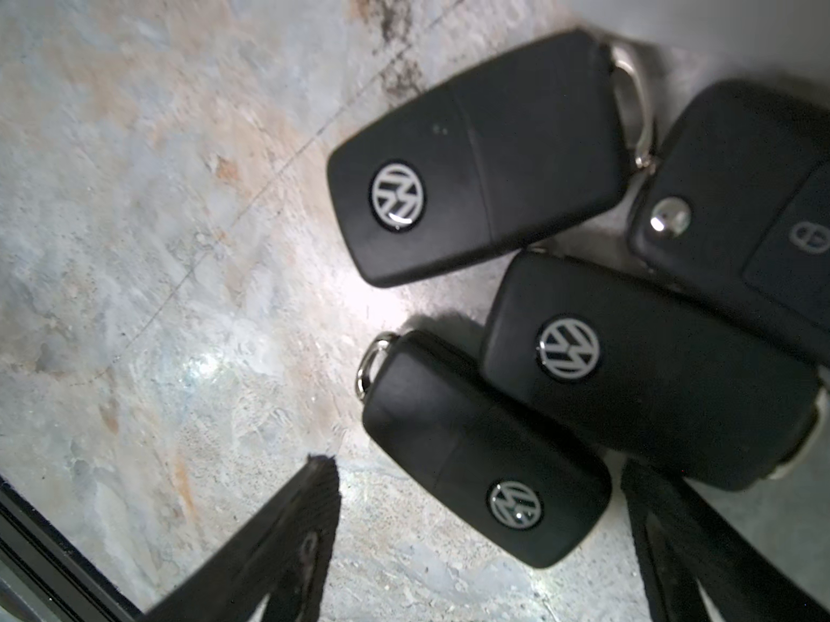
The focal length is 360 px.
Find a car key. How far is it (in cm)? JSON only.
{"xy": [487, 453], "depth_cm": 8.6}
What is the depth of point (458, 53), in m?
0.088
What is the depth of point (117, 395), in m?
0.140
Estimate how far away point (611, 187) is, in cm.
7.0
